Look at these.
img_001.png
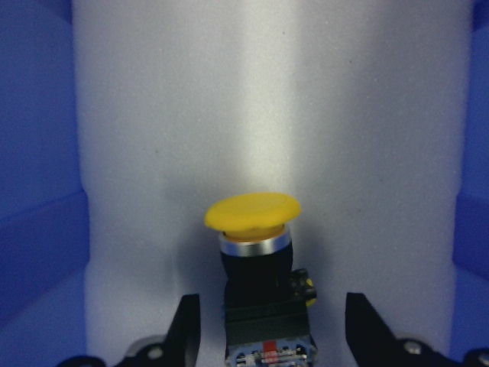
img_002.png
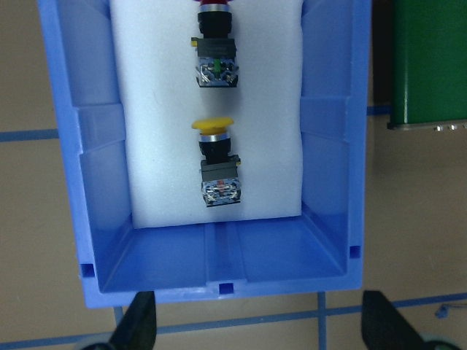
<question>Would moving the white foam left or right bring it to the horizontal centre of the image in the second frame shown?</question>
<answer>Right</answer>
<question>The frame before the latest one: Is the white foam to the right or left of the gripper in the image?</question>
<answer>Right</answer>
